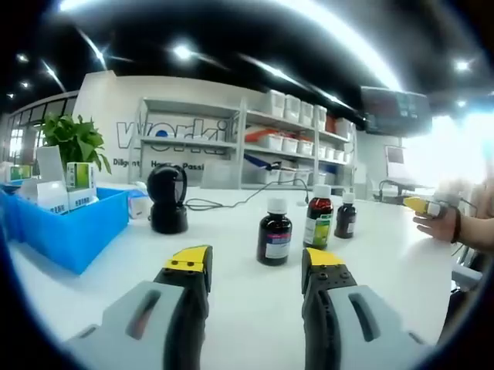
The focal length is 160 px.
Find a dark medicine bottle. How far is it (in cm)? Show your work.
Location: (275, 227)
Opposite edges: (259, 230), (291, 233)
Apparent size = sqrt((291 - 259)^2 + (233 - 230)^2) = 32 px
Real size ≈ 4.3 cm
Distance from the camera = focal length * real size / apparent size = 160 * 4.3 / 32 = 21.5 cm
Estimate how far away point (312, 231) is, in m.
0.251
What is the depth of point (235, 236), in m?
0.308
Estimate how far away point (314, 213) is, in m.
0.251
